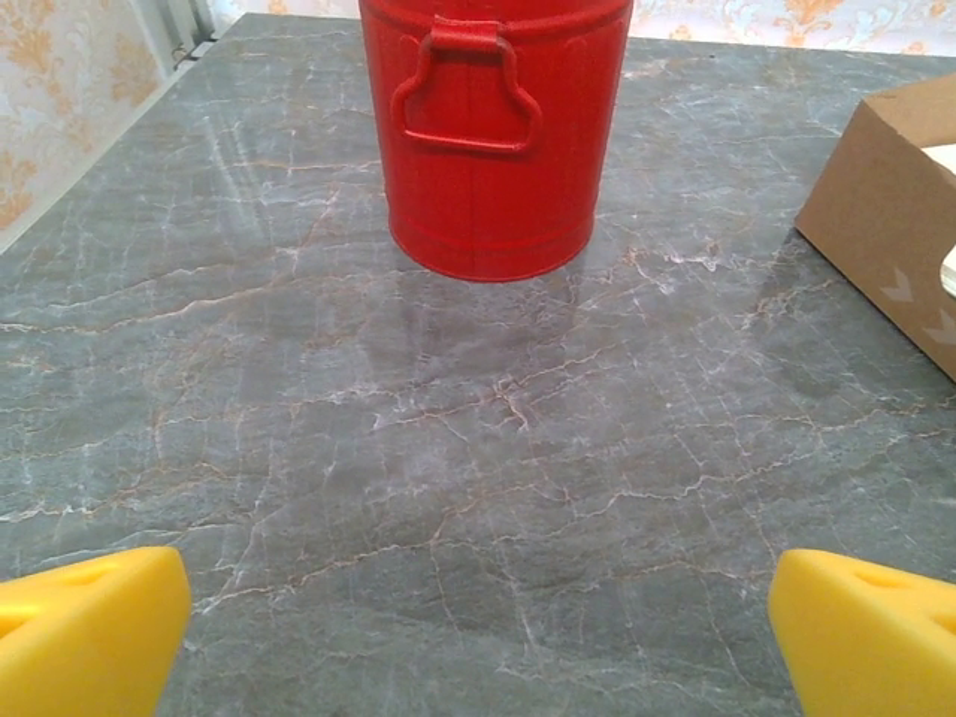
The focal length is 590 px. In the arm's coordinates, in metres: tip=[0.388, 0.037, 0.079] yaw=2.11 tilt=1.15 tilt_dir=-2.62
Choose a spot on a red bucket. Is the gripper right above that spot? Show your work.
Red bucket: at (493, 135)
Where the gripper would land: (472, 677)
Gap right in the picture ≈ 0.006 m
Gap up in the picture ≈ 0.140 m
Picture right, in the arm's axes = (cos(yaw), sin(yaw)) = (cos(2.11), sin(2.11)) = (-0.513, 0.858)
Picture up, in the arm's axes = (-sin(yaw), cos(yaw)) = (-0.858, -0.513)
Move = gap right · picture right + gap up · picture up = 0.006 · (-0.513, 0.858) + 0.140 · (-0.858, -0.513) = (-0.123, -0.067) m
New position = tip + move = (0.388, 0.037) + (-0.123, -0.067) = (0.265, -0.030) m
Length of the move = √((-0.123)² + (-0.067)²) = 0.140 m
Lined up (within 0.02 m)? 0.140 ≥ 0.02, so no
